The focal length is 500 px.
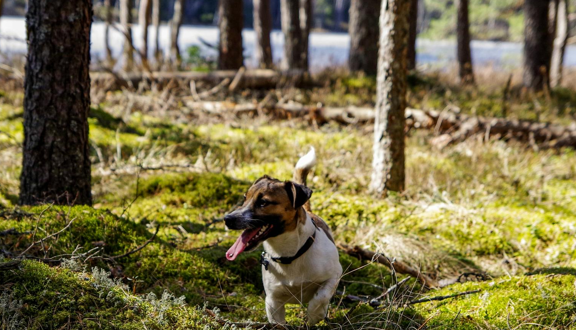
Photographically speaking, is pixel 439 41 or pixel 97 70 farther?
pixel 439 41

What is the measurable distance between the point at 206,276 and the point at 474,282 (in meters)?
2.25

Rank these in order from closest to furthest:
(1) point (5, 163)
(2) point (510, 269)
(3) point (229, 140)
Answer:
(2) point (510, 269), (1) point (5, 163), (3) point (229, 140)

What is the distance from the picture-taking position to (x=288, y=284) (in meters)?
3.55

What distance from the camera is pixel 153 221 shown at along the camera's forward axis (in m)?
5.16

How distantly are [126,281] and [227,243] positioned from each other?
53.5 inches

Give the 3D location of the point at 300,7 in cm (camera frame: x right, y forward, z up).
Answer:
(48, 1922, 600)

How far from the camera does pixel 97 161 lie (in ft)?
23.3

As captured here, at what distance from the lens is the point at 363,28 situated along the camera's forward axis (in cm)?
1305

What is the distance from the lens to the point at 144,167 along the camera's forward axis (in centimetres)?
618

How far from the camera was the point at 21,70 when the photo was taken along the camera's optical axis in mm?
12501

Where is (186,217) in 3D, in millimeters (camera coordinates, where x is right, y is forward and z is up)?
(-1139, 5495, -584)

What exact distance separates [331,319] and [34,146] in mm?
2943

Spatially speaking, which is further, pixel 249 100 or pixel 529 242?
pixel 249 100

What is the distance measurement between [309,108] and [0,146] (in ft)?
18.7

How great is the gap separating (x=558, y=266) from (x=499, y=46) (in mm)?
36936

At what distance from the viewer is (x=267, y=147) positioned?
8003 millimetres

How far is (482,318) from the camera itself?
3.53 m

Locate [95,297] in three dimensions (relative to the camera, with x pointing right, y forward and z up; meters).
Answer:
(-1.19, 3.01, -0.82)

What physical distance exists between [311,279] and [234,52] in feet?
35.1

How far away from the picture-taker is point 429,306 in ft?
12.6

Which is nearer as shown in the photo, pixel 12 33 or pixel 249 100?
pixel 249 100

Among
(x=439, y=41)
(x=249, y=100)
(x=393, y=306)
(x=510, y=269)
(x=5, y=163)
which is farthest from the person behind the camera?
(x=439, y=41)
